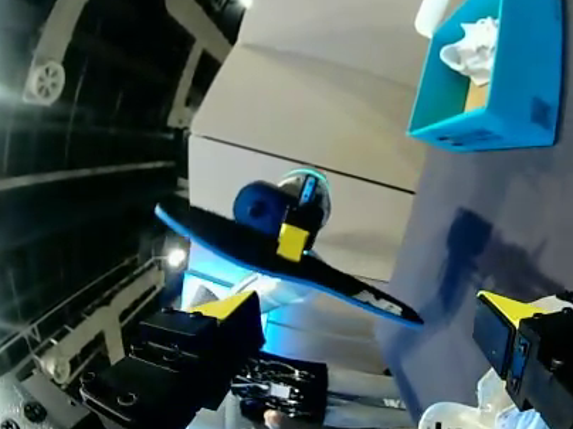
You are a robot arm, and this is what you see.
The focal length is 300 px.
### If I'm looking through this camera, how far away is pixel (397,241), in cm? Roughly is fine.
About 180 cm

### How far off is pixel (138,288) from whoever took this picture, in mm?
About 5177 mm

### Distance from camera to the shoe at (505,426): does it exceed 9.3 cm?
Yes

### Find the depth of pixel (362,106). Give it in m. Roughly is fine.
About 1.71 m

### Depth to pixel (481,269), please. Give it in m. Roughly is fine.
About 0.45 m

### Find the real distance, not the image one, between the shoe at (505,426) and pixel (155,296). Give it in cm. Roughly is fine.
About 650 cm

